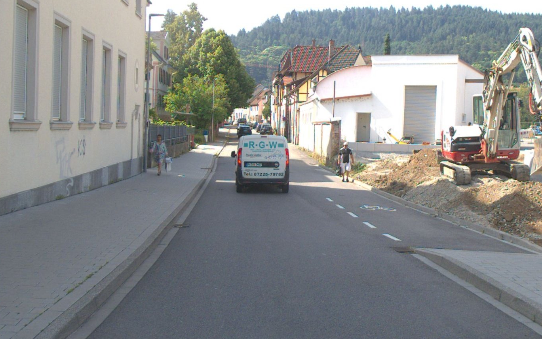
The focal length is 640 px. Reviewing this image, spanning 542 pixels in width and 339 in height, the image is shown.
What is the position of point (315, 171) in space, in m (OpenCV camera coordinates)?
(2.39, 0.09, 34.27)

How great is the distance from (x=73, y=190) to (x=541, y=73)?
1182 centimetres

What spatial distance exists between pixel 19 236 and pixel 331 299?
5.09 m

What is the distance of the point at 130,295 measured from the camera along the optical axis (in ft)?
22.4

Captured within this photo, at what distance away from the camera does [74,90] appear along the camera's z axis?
15.9 meters

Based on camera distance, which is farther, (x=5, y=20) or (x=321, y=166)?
(x=321, y=166)

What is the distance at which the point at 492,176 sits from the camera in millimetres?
18798

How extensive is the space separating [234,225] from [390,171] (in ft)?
60.8

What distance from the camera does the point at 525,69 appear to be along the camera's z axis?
51.6ft

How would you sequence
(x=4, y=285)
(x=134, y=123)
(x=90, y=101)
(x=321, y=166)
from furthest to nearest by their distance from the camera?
1. (x=321, y=166)
2. (x=134, y=123)
3. (x=90, y=101)
4. (x=4, y=285)

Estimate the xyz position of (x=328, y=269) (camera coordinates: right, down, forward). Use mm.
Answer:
(748, 1227, 8245)

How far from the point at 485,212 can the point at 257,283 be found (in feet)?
30.1

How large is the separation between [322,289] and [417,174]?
53.6ft

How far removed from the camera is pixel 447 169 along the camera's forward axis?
20.1 metres

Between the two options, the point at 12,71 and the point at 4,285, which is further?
the point at 12,71

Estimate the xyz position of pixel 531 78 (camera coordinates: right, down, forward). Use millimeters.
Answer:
(6463, -2160, 15616)

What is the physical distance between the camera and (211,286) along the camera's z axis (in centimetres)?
712

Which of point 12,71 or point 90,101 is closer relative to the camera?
point 12,71

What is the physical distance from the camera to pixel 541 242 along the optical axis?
41.4 ft

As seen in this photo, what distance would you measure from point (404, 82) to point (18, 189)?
3590cm

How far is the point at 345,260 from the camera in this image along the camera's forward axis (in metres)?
8.87

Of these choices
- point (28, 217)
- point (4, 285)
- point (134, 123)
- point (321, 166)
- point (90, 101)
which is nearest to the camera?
point (4, 285)

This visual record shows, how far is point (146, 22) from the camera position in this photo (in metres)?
26.4
